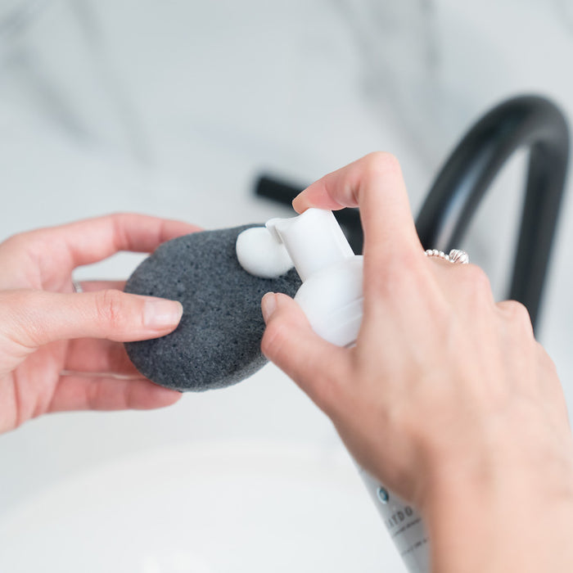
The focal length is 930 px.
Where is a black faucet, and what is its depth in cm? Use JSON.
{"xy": [474, 184], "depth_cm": 42.7}
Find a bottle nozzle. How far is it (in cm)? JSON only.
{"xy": [311, 240], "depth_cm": 34.8}
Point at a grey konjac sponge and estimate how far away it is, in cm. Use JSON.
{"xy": [205, 312], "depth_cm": 40.0}
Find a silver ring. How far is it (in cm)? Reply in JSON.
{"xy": [450, 256], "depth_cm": 37.3}
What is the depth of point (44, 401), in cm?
53.0
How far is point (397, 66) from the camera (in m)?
0.64
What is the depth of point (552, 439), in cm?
31.6
